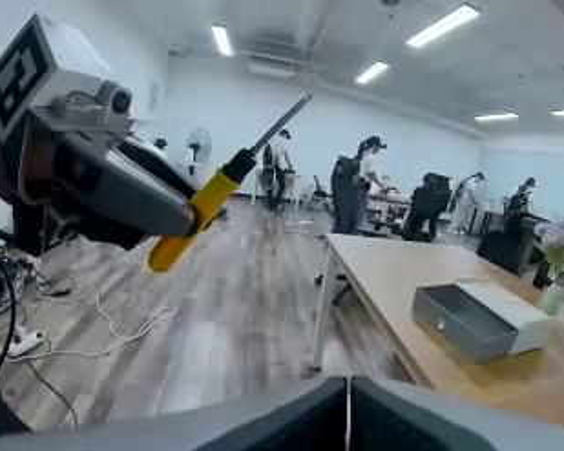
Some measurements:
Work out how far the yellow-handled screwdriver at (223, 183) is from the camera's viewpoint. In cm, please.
18
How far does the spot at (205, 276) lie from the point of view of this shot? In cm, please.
239
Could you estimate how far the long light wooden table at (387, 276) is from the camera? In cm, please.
81
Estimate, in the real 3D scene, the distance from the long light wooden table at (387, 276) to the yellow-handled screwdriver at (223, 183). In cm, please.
76
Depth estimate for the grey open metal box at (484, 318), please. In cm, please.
51
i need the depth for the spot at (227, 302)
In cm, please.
202
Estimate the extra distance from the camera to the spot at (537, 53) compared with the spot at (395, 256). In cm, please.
163
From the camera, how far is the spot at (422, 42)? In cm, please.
278
